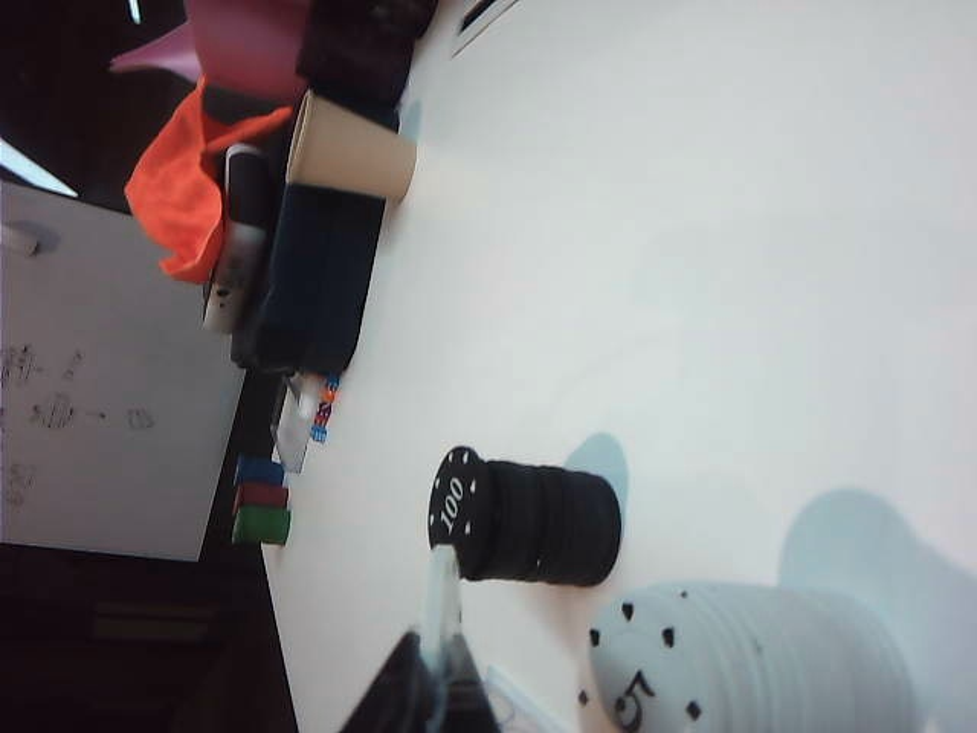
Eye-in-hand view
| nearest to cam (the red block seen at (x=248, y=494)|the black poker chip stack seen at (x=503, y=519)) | the black poker chip stack |
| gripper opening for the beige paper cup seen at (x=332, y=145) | 6 cm |
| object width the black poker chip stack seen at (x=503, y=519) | 4 cm |
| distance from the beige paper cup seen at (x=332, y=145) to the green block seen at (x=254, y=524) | 39 cm |
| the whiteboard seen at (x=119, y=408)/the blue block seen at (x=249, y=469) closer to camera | the blue block |
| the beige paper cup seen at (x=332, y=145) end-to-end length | 10 cm |
